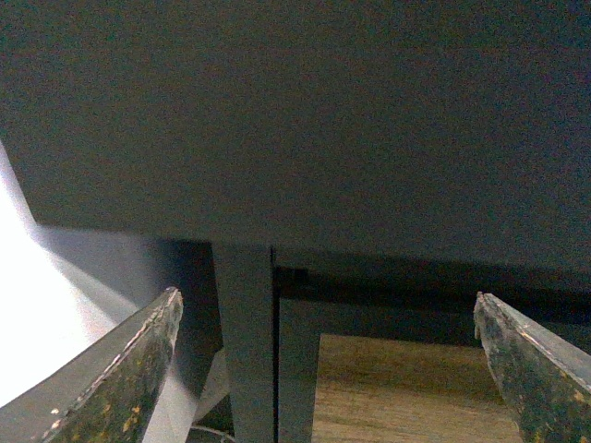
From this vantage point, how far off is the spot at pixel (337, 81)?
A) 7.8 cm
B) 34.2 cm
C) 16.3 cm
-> C) 16.3 cm
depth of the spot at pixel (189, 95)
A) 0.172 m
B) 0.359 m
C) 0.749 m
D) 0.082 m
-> A) 0.172 m
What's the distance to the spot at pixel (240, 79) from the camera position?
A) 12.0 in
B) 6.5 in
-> B) 6.5 in
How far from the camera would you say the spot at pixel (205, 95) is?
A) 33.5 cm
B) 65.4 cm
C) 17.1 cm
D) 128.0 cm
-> C) 17.1 cm
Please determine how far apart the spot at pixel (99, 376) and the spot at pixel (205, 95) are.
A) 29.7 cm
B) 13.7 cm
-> B) 13.7 cm
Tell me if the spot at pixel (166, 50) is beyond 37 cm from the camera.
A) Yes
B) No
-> B) No
